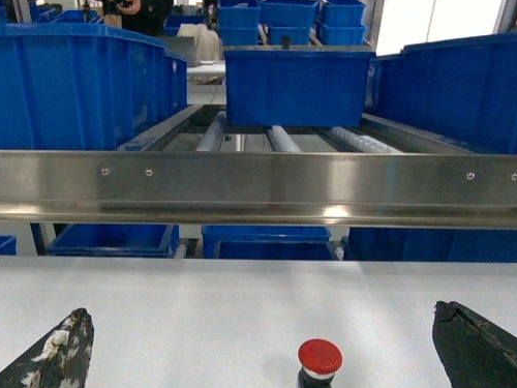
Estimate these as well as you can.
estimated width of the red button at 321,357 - 4cm
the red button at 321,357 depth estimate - 36cm
